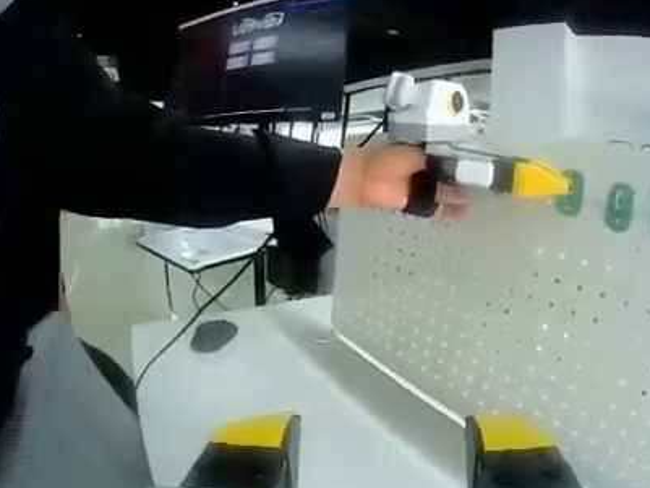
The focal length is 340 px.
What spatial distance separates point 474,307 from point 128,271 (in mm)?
3442

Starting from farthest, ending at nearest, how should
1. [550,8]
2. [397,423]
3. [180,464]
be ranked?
[550,8] > [397,423] > [180,464]

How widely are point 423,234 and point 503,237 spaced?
11.9cm

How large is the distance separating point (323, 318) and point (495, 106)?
2674 mm

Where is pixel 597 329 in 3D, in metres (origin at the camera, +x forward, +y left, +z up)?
(0.241, -0.253, -0.081)

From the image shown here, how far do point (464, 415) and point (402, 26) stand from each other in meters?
3.537

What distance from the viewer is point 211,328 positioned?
24.42 inches

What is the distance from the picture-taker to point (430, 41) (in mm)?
3051

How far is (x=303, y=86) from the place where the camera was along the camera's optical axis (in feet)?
2.351

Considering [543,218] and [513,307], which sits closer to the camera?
[543,218]

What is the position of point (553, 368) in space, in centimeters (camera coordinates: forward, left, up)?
(28.1, -23.3, -13.1)

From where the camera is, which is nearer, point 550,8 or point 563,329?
point 563,329

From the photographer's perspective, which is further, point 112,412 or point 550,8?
point 550,8

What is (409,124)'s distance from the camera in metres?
0.306

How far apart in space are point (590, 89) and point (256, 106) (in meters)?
2.646

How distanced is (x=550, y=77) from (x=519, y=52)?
389mm

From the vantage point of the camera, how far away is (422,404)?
1.434 ft

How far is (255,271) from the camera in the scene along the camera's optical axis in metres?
1.031

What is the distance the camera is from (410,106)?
30.0 centimetres

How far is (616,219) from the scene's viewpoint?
0.732ft

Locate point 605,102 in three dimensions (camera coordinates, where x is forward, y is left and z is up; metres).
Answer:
(1.814, -2.095, 1.135)

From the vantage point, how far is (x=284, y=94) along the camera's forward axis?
0.740m

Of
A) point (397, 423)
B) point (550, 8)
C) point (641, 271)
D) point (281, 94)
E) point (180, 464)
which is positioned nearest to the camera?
point (641, 271)
